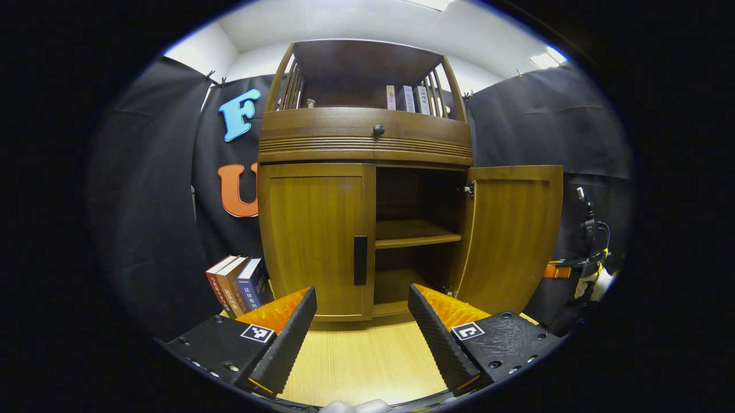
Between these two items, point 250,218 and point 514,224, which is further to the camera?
point 250,218

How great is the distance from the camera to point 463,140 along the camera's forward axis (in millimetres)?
418

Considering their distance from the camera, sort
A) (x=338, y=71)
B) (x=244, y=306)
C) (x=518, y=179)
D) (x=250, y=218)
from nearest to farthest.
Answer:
(x=518, y=179)
(x=244, y=306)
(x=338, y=71)
(x=250, y=218)

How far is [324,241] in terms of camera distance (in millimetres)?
416

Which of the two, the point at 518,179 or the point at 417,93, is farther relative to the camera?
the point at 417,93

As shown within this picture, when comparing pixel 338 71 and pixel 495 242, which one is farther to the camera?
pixel 338 71

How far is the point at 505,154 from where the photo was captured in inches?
33.13

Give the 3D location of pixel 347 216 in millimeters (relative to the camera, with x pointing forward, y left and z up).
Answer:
(413, 37, -20)

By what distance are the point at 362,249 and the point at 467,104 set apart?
1399 millimetres

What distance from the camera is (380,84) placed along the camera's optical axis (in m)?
0.65

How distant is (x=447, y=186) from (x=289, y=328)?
1.952 feet

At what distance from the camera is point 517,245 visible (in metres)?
0.28

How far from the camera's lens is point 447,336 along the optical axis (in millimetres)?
66

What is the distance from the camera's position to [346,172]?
1.289ft

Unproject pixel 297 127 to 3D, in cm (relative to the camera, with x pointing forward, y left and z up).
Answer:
(36.0, 15.2, 20.9)

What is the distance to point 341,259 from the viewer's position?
0.43m

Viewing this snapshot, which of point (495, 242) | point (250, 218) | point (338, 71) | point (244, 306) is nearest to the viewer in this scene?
point (495, 242)

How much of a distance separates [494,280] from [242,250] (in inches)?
41.35

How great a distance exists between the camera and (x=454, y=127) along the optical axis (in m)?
0.41

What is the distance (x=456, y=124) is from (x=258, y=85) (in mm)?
1027

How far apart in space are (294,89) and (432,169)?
1.934 feet

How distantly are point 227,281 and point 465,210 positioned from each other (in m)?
0.71

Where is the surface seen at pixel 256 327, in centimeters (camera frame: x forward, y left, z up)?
(6.7, 5.8, -7.3)
